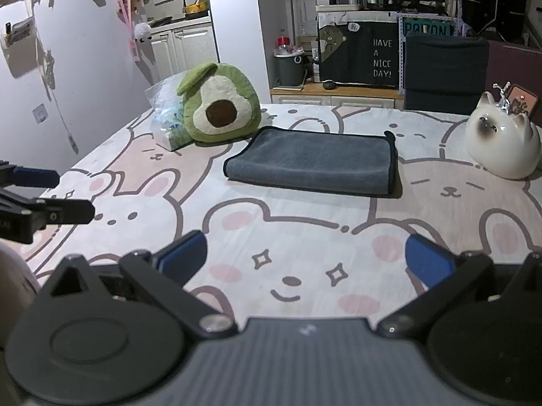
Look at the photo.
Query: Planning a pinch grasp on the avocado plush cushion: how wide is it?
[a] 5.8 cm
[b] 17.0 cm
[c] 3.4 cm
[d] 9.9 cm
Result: [b] 17.0 cm
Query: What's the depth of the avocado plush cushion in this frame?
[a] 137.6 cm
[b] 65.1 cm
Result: [b] 65.1 cm
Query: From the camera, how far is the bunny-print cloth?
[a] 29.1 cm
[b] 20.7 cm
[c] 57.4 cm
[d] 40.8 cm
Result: [d] 40.8 cm
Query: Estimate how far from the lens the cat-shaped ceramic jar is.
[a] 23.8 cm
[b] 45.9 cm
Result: [b] 45.9 cm
